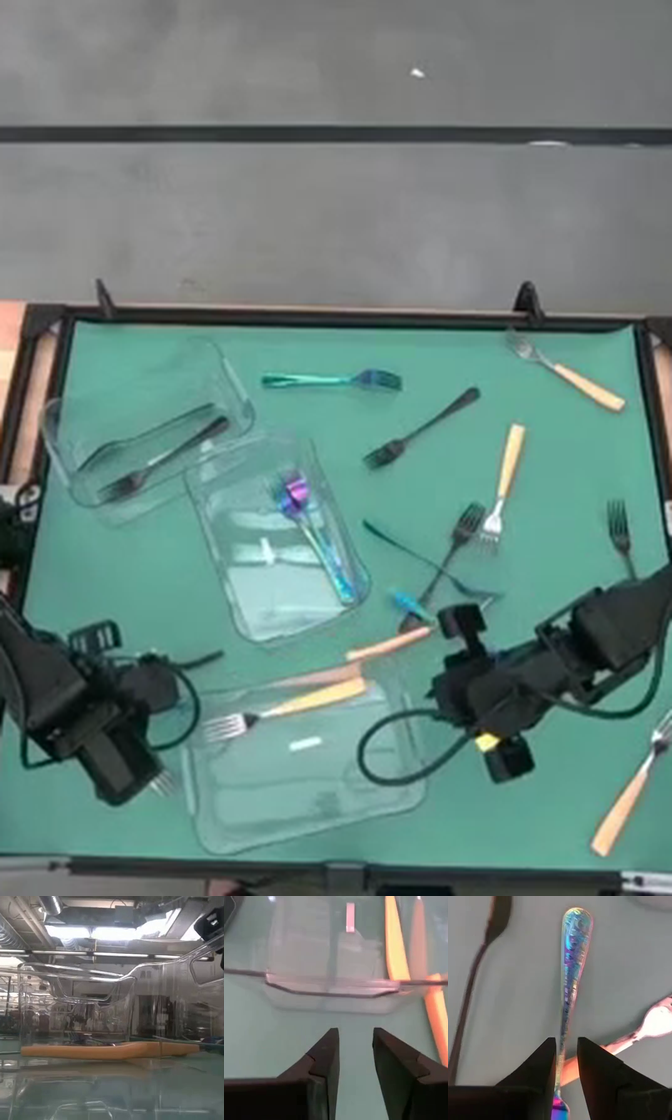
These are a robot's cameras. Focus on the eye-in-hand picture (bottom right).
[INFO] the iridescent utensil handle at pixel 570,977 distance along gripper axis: 2.9 cm
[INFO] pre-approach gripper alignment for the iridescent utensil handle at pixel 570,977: 0.5 cm to the right, 3.2 cm up
